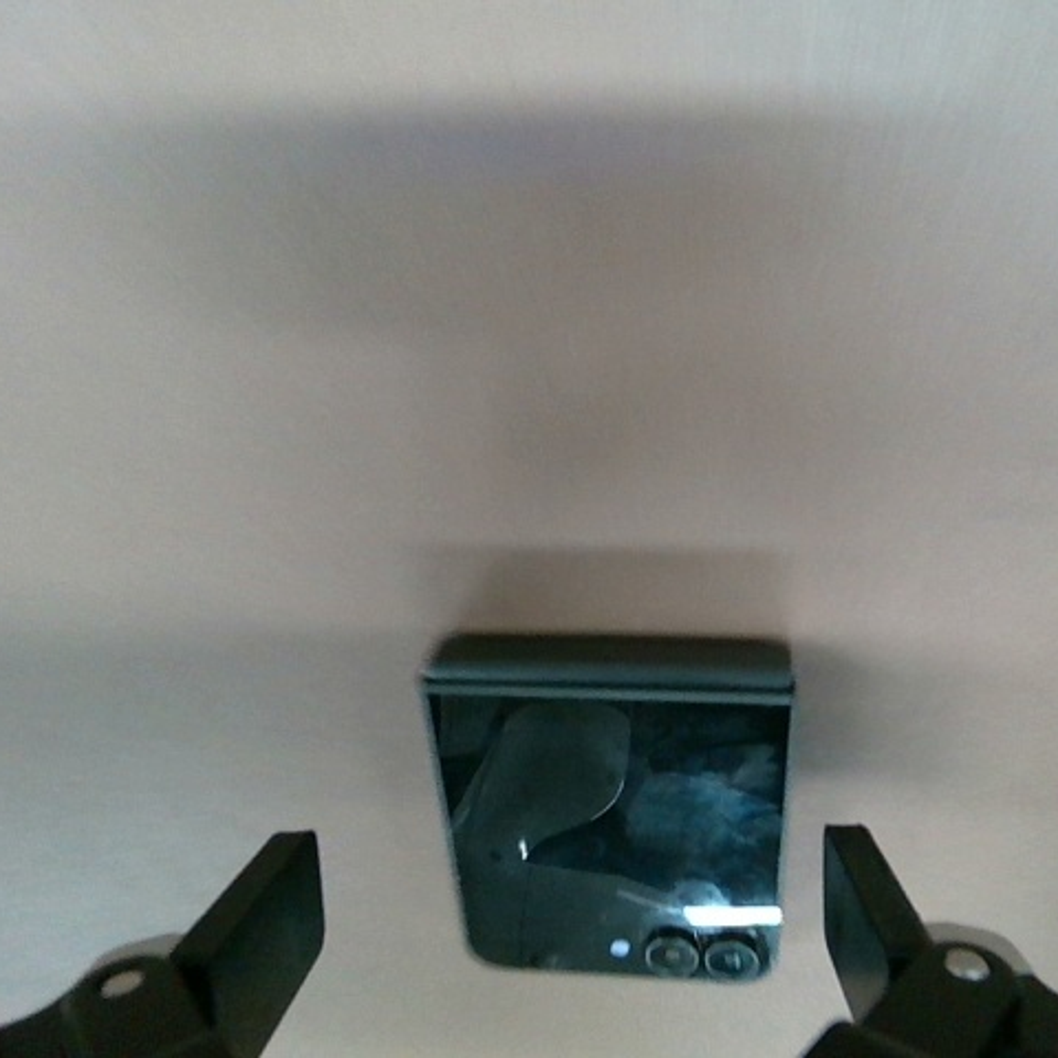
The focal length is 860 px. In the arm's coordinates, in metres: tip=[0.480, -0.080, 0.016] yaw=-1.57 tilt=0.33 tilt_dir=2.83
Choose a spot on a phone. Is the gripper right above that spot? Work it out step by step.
Phone: at (609, 807)
Spot straight below the gripper: (579, 812)
Offset right in the picture ≈ 0.006 m
Offset up in the picture ≈ 0.002 m
Picture right, in the arm's axes = (cos(yaw), sin(yaw)) = (cos(-1.57), sin(-1.57)) = (0.001, -1.000)
Picture up, in the arm's axes = (-sin(yaw), cos(yaw)) = (1.000, 0.001)
Move = offset right * picture right + offset up * picture up = 0.006 * (0.001, -1.000) + 0.002 * (1.000, 0.001) = (0.002, -0.006) m
New position = tip + move = (0.480, -0.080) + (0.002, -0.006) = (0.482, -0.086) m
Length of the move = sqrt(0.002^2 + (-0.006)^2) = 0.006 m
Lined up (within 0.02 m)? 0.006 < 0.02, so yes
